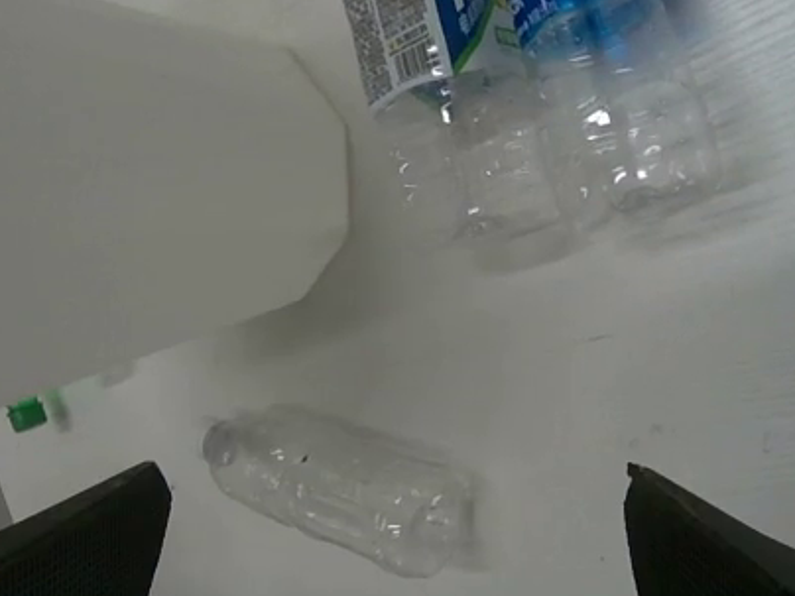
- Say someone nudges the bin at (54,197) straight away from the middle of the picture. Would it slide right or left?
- left
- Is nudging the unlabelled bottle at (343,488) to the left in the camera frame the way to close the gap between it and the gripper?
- no
